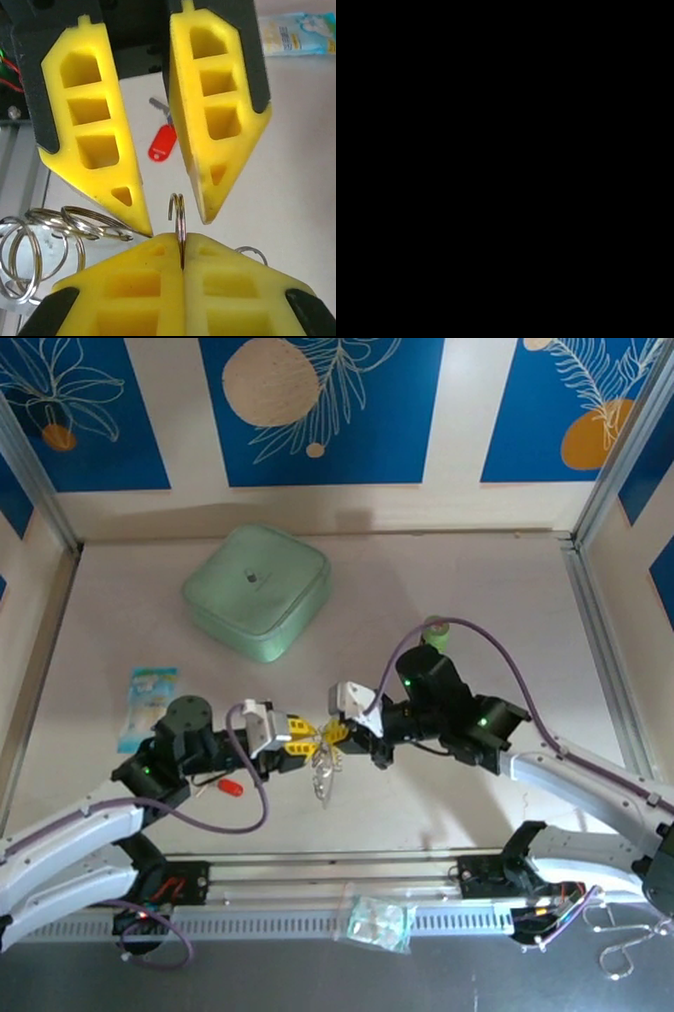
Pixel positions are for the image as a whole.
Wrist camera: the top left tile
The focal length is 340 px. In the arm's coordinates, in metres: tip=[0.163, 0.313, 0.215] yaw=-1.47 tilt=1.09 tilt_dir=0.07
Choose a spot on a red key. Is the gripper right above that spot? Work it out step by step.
Red key: at (163, 141)
Where the gripper would land: (164, 326)
Gap right in the image ≈ -0.008 m
Gap up in the image ≈ 0.169 m
Image right, in the arm's axes = (cos(yaw), sin(yaw)) = (cos(-1.47), sin(-1.47)) = (0.101, -0.995)
Image up, in the arm's axes = (-sin(yaw), cos(yaw)) = (0.995, 0.101)
Move = gap right * image right + gap up * image up = -0.008 * (0.101, -0.995) + 0.169 * (0.995, 0.101) = (0.167, 0.025) m
Target = tip + move = (0.163, 0.313) + (0.167, 0.025) = (0.330, 0.338) m
Distance to move = sqrt(0.167^2 + 0.025^2) = 0.169 m
Lined up (within 0.02 m)? 0.169 >= 0.02, so no
